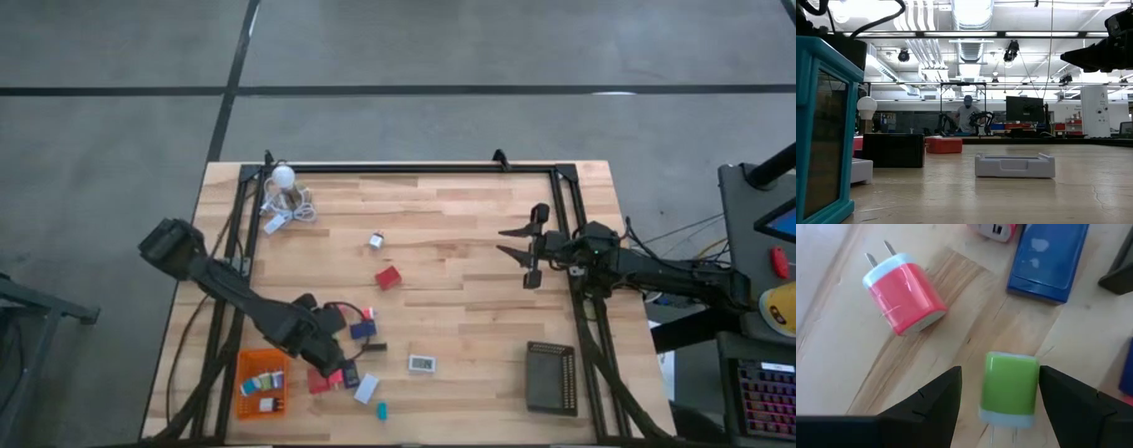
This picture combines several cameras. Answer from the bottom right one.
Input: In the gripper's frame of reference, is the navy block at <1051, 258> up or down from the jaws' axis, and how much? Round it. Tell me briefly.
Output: 6cm up.
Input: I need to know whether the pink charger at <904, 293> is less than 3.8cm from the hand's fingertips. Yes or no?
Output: No
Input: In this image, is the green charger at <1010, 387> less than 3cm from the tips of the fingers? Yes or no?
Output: Yes
